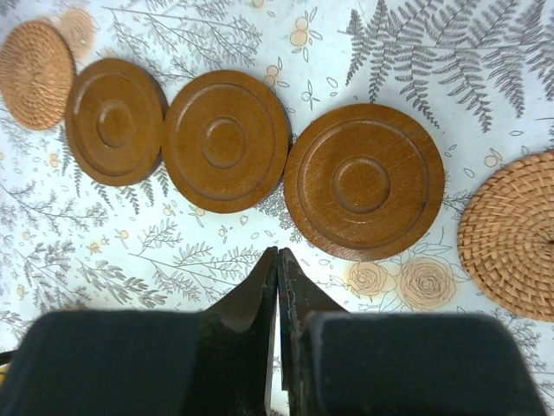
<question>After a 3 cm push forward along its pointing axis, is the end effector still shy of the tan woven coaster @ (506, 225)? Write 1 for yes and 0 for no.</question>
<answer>1</answer>
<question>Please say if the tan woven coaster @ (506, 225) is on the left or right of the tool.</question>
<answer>Easy: right.</answer>
